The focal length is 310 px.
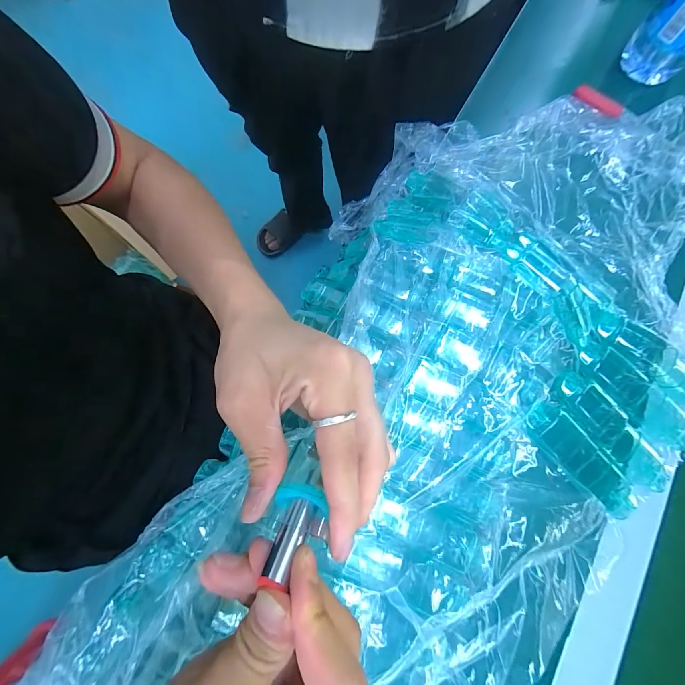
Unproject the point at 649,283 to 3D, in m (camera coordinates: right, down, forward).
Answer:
(0.299, -0.058, 0.303)

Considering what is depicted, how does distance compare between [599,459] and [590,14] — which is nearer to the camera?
[599,459]

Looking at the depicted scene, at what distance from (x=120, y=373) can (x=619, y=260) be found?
513mm

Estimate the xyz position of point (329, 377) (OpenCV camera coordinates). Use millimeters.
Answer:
(-6, 17, 147)

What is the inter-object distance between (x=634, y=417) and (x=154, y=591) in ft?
1.36

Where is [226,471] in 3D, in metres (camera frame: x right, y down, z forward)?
(-0.094, 0.104, 0.252)

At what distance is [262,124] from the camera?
544 millimetres

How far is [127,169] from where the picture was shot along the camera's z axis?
0.27 meters

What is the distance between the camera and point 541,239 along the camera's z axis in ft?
1.05

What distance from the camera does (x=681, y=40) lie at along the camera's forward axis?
0.34 m

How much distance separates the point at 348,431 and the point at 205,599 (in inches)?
6.90

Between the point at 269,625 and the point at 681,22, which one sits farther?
the point at 681,22

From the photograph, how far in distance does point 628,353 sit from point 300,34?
1.372 ft

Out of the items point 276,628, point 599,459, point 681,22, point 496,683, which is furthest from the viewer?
point 681,22

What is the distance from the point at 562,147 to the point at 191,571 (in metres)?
0.53

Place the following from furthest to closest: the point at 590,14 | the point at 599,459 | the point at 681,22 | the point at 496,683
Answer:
the point at 590,14 → the point at 681,22 → the point at 599,459 → the point at 496,683

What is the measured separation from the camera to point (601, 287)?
30.4cm

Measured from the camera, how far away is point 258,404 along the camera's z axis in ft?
0.52

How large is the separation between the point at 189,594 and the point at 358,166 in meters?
0.68

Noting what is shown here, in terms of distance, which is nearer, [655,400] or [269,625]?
[269,625]

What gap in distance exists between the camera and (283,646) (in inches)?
4.91

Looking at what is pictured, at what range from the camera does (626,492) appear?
0.869 ft

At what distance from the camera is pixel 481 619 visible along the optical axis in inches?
7.38
